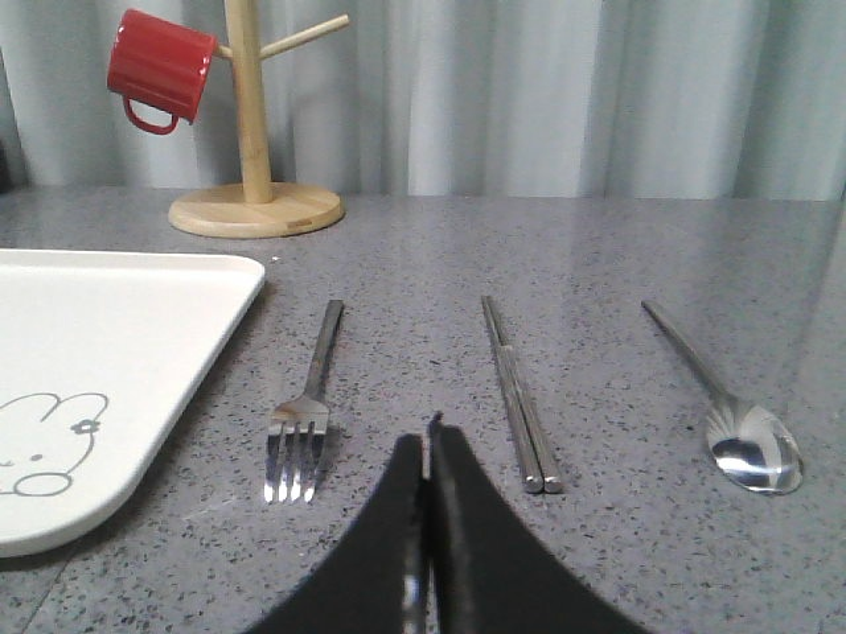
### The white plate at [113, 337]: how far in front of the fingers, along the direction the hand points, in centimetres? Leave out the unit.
23.1

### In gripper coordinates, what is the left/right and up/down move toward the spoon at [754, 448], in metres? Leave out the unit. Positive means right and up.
0.136, -0.083

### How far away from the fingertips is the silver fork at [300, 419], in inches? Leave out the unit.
6.4

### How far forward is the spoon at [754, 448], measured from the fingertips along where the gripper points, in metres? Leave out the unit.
0.139

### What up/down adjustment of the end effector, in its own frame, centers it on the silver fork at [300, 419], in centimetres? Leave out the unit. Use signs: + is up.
-7.0

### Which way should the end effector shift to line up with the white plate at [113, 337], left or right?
left

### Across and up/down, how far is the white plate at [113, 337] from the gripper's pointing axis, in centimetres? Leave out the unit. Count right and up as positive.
-17.2, -7.4

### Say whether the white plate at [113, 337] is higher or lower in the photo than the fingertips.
higher

